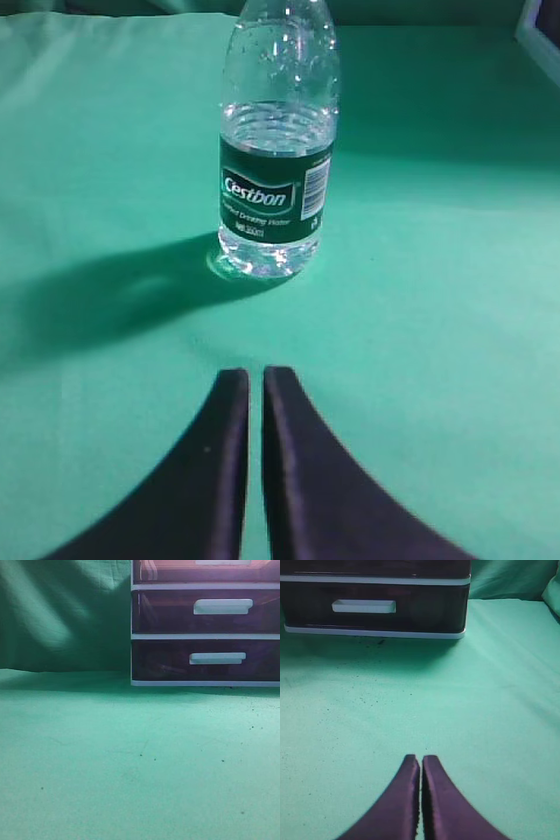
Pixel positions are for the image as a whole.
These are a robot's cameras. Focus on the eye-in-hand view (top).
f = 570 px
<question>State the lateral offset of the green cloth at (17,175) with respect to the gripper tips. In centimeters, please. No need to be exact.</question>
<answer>left: 17</answer>
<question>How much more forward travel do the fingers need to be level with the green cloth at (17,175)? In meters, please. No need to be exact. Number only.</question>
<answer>0.31</answer>
